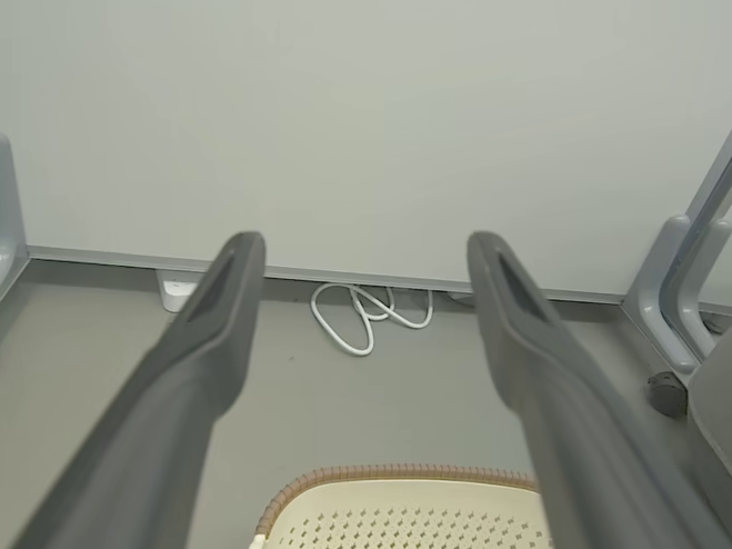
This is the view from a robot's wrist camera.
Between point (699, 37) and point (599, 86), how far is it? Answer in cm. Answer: About 13.6 cm.
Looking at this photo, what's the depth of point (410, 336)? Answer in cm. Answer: About 84.8 cm.
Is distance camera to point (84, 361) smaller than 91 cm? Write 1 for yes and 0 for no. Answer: 1
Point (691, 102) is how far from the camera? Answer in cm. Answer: About 68.8 cm.
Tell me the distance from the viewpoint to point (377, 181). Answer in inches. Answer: About 28.3 in.
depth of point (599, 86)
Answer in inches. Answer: About 26.1 in.
